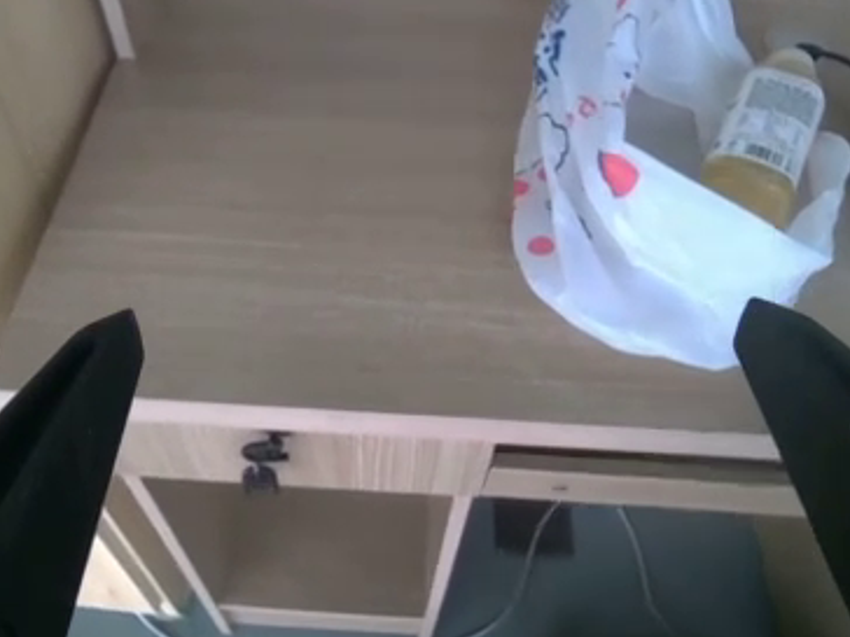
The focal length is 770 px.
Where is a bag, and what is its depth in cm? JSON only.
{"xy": [648, 257], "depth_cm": 44.8}
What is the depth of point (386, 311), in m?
0.506
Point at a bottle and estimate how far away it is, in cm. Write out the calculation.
Location: (755, 159)
Edges: (728, 109), (809, 147)
Span in pixels = √((809 − 728)² + (147 − 109)²) = 89 px
True span ≈ 5.9 cm
Distance = focal length × true span / span in pixels = 770 × 5.9 / 89 = 51.0 cm
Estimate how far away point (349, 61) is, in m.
0.656
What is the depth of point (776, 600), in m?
1.111
